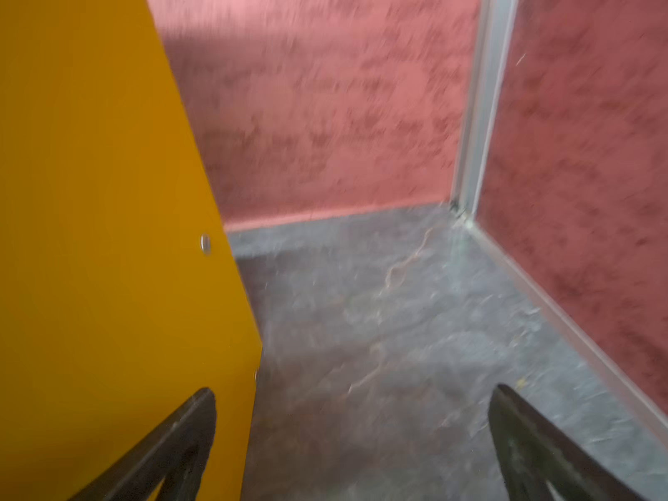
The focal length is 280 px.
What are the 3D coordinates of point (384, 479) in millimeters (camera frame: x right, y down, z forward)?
(35, 145, 192)

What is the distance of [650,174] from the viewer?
0.22 meters

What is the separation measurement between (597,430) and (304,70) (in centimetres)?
45.8

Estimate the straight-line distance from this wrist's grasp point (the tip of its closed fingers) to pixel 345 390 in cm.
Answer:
15.8

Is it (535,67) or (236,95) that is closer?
(535,67)

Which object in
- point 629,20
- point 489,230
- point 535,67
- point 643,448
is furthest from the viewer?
point 489,230

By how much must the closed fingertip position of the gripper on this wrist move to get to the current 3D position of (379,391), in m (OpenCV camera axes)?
(0.035, 0.063, 0.141)

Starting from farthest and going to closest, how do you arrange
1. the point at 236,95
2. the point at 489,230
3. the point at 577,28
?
1. the point at 489,230
2. the point at 236,95
3. the point at 577,28

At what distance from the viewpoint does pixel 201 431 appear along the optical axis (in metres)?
0.09

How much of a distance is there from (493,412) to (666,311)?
0.859 ft

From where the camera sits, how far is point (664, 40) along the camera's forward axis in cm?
19.8

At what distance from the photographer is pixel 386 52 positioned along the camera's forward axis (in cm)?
37.5

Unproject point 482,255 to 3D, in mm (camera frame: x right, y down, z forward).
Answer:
(196, 6, 357)

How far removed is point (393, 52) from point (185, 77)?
27.9 cm

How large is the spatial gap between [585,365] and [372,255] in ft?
0.77

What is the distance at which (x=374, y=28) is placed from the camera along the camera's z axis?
1.179 ft

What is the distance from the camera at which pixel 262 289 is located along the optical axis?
0.34 meters

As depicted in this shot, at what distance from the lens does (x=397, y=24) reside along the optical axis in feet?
1.18

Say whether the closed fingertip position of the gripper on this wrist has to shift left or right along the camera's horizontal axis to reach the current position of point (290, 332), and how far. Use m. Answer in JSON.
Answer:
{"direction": "left", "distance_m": 0.046}

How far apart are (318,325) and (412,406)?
11.2 cm

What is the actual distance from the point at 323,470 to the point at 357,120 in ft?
1.30

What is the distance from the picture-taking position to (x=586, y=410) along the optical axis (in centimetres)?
20.7

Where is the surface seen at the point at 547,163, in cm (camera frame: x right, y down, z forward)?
(25.6, -9.7, 32.0)

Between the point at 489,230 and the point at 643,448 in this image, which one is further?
the point at 489,230

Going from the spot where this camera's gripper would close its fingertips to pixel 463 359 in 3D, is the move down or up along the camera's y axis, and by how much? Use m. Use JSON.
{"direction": "down", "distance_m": 0.044}

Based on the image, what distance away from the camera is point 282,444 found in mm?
216

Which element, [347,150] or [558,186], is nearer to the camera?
[558,186]
